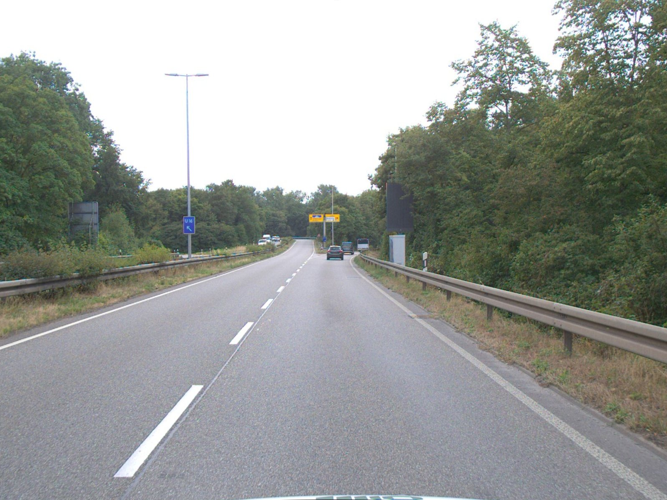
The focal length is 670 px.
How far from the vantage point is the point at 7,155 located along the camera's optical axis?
159 feet

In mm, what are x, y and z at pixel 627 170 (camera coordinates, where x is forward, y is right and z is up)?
(24148, 10557, 2720)

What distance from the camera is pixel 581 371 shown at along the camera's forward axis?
7544 mm

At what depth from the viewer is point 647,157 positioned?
24.6 meters

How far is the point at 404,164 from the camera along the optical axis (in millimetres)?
38509

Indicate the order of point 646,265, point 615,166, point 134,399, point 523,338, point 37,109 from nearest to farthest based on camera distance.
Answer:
point 134,399, point 523,338, point 646,265, point 615,166, point 37,109

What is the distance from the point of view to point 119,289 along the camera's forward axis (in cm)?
2037

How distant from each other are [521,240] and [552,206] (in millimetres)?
1603

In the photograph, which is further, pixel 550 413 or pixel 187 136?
pixel 187 136

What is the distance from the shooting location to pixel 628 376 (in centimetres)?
689

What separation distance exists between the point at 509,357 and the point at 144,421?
5.19 m

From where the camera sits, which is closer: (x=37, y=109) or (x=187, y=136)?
(x=187, y=136)

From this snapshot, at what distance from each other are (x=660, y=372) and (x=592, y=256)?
49.6ft

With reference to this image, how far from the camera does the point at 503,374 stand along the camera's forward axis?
316 inches

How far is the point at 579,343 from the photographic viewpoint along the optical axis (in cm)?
900

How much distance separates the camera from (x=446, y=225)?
34.0m

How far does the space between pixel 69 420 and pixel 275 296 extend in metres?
14.3

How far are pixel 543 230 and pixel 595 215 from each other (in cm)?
242

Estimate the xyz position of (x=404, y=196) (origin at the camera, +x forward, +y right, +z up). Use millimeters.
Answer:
(39155, 4149, 2962)

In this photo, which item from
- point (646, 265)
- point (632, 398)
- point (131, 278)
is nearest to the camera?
point (632, 398)

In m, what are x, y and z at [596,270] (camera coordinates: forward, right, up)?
(22.53, 8.79, -0.65)

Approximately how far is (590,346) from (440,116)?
30.5 metres
